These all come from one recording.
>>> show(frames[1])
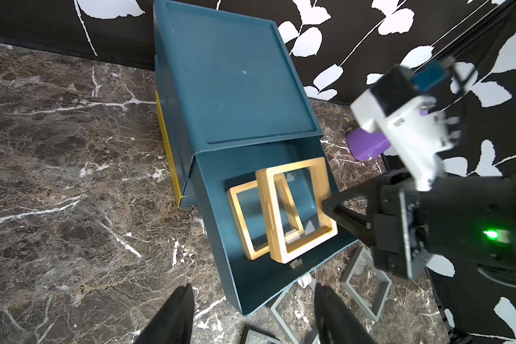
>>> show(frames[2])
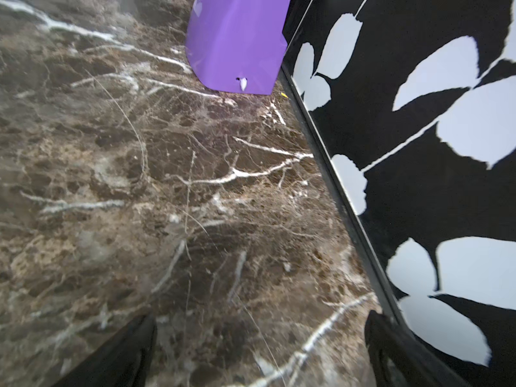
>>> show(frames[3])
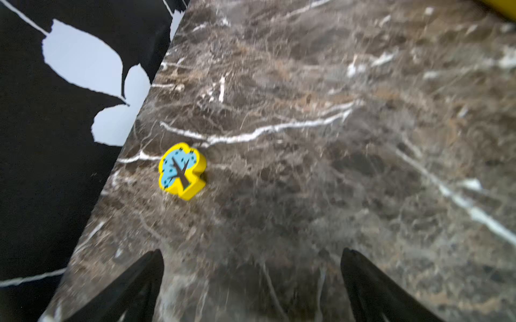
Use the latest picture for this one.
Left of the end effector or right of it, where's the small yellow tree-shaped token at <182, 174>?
left
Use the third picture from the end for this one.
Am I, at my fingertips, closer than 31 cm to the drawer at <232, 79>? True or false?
True
